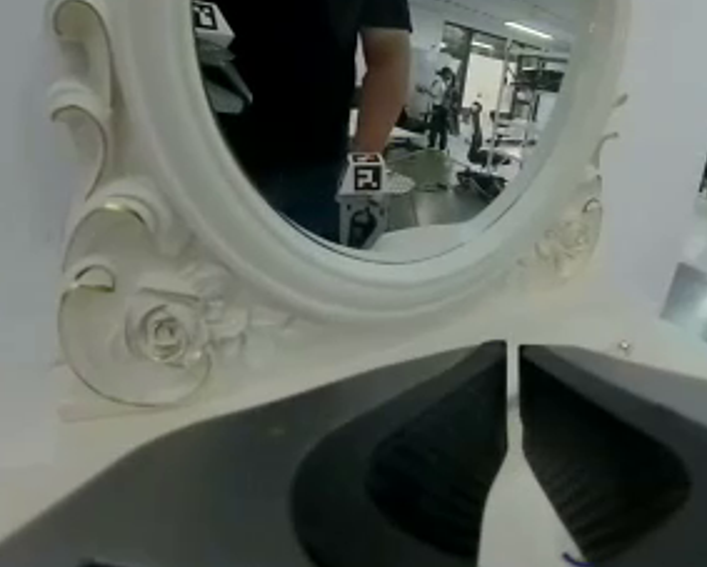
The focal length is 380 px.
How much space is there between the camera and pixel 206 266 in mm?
316

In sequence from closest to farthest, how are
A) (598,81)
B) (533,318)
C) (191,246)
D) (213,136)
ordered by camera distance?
1. (213,136)
2. (191,246)
3. (598,81)
4. (533,318)

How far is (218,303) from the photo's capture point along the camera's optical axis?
1.107ft

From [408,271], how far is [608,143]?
1.163ft

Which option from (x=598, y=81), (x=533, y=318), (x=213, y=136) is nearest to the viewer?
(x=213, y=136)

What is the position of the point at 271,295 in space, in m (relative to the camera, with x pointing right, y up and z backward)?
(-0.069, -0.011, -0.342)

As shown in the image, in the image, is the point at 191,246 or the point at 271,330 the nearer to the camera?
the point at 191,246

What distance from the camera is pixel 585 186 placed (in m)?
0.457

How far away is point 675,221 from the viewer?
752 millimetres

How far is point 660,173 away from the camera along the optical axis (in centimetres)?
58.2

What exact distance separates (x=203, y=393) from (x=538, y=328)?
39.4cm

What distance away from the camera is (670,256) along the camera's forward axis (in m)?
0.835

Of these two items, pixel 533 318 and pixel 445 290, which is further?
pixel 533 318

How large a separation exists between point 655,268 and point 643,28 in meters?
0.683

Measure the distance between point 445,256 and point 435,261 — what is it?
1.7 centimetres

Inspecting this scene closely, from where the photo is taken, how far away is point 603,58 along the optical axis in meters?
0.354

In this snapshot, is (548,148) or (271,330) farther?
(548,148)

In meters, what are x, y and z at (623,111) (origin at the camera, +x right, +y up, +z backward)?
(0.387, 0.240, -0.412)

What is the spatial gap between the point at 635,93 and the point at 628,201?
0.684 ft

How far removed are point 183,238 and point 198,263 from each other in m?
0.025

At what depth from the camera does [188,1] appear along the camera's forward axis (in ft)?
0.666

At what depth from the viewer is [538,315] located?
0.510 meters

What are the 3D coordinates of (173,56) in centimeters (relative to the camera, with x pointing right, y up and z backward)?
(-12.3, 13.0, -21.7)
